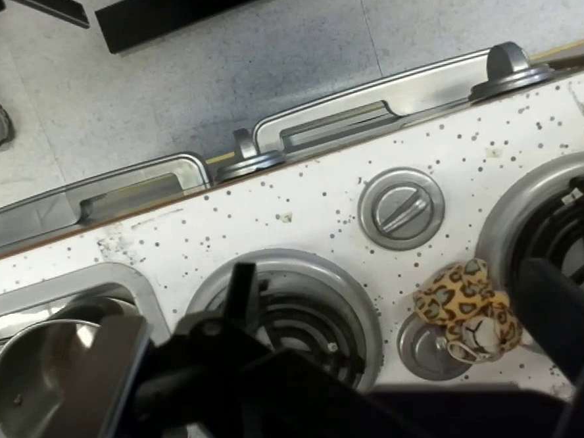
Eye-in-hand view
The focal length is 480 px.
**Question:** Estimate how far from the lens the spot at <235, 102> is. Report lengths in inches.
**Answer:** 34 inches.

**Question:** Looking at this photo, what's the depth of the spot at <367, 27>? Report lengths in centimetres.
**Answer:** 82 centimetres.

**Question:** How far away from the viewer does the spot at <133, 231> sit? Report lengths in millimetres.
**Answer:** 327 millimetres.

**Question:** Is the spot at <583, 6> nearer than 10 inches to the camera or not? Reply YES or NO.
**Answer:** NO.

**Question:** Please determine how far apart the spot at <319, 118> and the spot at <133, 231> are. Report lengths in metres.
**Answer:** 0.19 metres.

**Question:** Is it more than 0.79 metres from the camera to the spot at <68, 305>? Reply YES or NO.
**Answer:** NO.

